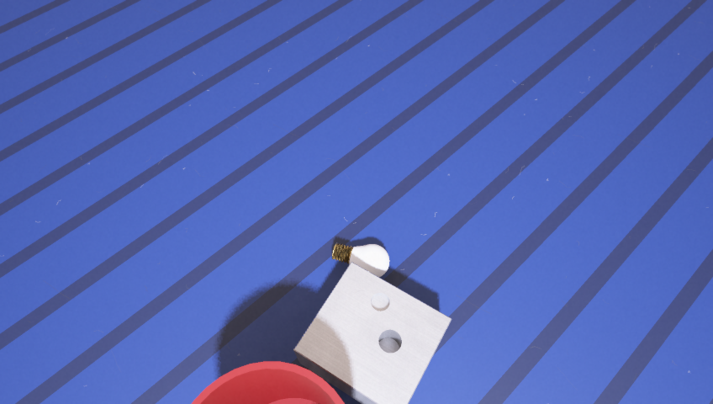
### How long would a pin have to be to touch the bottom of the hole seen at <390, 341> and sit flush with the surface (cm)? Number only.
1.8

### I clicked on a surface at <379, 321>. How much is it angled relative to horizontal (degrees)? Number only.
0

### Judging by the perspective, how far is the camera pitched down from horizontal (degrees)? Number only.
60

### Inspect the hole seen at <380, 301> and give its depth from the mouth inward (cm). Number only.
0.4

